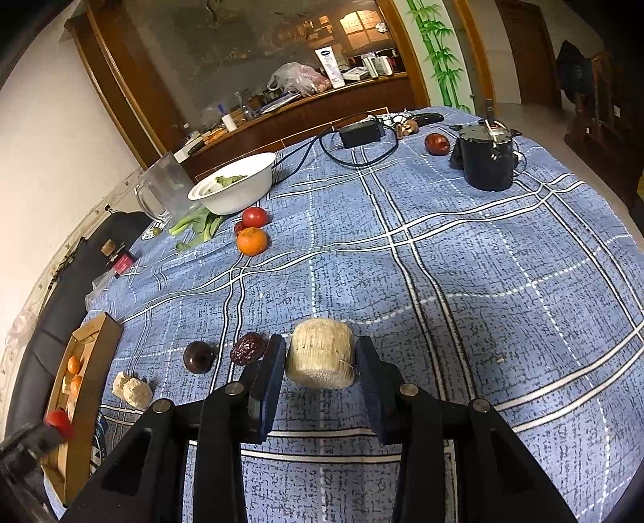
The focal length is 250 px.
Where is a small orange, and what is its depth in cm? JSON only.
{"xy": [251, 240], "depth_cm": 24.8}
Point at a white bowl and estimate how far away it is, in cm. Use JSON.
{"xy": [240, 195], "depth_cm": 32.3}
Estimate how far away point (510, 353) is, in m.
0.097
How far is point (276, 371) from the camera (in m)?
0.092
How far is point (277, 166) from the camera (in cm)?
44.4
